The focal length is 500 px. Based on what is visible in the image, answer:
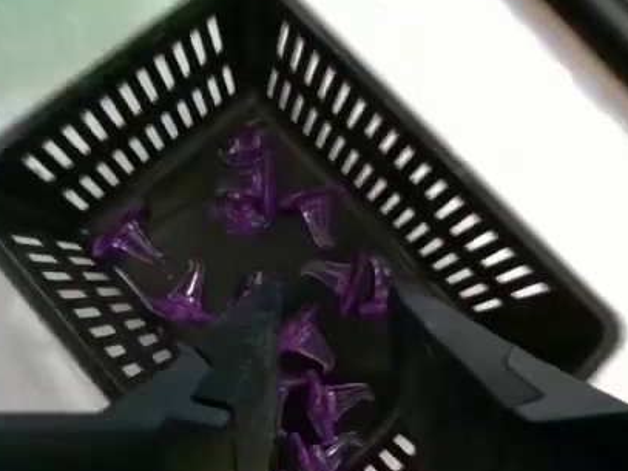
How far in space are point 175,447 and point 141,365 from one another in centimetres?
11.3

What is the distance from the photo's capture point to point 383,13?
0.705 ft

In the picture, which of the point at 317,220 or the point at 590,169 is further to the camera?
the point at 590,169

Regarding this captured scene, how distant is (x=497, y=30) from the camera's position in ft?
0.717

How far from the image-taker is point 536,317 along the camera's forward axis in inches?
6.03

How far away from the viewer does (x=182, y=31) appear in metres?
0.149

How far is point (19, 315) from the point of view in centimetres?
17.4

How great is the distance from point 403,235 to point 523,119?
0.256 ft

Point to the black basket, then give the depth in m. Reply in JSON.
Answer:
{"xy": [455, 206], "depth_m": 0.153}

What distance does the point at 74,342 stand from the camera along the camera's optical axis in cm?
12.4

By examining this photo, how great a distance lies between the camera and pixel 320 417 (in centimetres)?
17.1

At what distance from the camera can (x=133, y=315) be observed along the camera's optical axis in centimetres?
16.2

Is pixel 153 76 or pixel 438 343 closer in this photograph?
pixel 438 343

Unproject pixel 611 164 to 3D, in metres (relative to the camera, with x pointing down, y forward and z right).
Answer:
(-0.030, 0.210, 0.124)

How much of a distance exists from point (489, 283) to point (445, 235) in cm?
2.1

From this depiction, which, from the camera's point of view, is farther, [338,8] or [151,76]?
[338,8]

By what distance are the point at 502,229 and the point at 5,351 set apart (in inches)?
6.65

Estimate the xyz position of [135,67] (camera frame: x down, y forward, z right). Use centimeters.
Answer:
(-5.0, 14.6, -5.3)
